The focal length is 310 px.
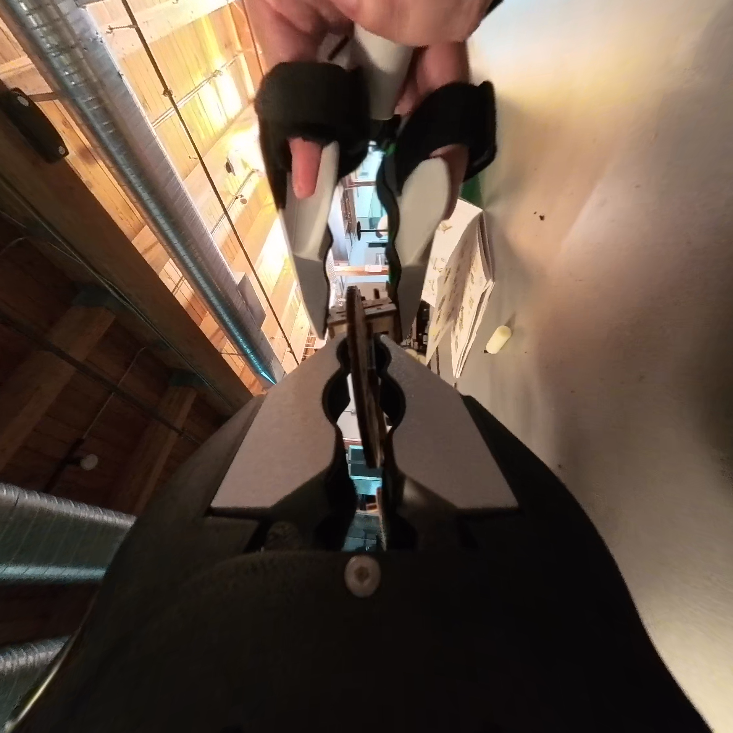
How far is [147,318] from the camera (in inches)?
110.00

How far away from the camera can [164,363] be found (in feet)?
11.344

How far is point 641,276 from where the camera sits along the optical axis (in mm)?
88

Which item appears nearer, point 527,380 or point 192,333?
point 527,380

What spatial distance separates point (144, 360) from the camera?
320.3 centimetres

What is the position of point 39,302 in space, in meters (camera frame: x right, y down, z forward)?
(-2.436, -0.476, 2.291)

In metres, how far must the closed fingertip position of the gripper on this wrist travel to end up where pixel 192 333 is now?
3.493

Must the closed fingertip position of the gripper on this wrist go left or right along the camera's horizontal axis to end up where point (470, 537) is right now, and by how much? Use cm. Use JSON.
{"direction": "right", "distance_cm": 2.0}

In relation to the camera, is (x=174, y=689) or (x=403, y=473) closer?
(x=174, y=689)

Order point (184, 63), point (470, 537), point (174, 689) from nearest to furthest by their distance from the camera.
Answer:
point (174, 689) < point (470, 537) < point (184, 63)

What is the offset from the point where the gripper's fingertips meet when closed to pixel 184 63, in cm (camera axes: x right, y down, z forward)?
(-213.6, -353.9, 345.1)

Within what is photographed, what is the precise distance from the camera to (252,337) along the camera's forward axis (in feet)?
12.137

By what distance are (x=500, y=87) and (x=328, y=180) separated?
216mm

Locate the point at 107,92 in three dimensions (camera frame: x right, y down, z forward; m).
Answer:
(-1.570, -1.658, 1.864)

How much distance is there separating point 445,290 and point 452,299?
1.31 inches

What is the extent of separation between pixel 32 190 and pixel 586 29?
9.455 feet

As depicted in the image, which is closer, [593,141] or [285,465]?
[285,465]

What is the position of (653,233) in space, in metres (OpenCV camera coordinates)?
(0.078, -0.036, 0.084)

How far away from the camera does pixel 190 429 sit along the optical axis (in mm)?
3876

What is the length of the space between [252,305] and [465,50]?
12.730ft

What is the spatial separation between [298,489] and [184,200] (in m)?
3.160

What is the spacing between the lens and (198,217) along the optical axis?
8.712ft

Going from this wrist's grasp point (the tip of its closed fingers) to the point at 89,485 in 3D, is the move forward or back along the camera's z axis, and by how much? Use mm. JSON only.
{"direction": "forward", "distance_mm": 2534}

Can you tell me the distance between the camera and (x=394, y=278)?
0.161 m

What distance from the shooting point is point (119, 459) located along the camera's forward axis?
2.964m

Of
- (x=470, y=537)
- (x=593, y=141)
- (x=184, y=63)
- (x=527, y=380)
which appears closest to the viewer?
(x=470, y=537)

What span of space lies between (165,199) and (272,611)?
10.017 feet
